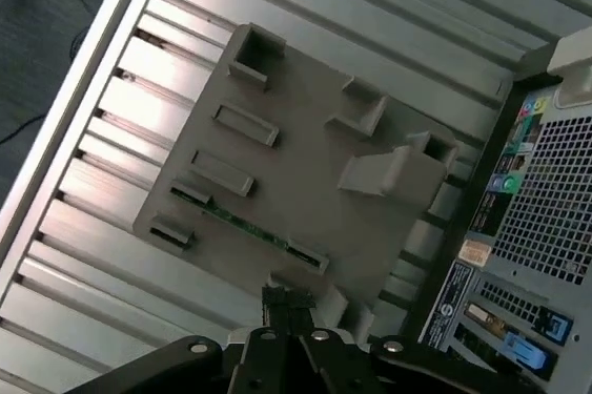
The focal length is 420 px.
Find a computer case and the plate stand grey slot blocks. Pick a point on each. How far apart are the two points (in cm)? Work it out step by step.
Computer case: pixel (546, 206), depth ≈ 27.9 cm
Plate stand grey slot blocks: pixel (246, 126), depth ≈ 35.3 cm
Difference in the image plane ≈ 21.3 cm
Depth difference = 35.3 - 27.9 = 7.4 cm
Total distance = sqrt(difference in the image plane^2 + depth difference^2) = sqrt(21.3^2 + 7.4^2) = 22.5 cm
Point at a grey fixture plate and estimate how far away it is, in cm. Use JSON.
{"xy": [314, 163], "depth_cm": 36.3}
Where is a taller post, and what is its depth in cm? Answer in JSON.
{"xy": [388, 167], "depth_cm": 23.4}
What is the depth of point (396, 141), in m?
0.366
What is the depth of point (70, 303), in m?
0.361
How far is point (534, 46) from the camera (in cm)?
37.9
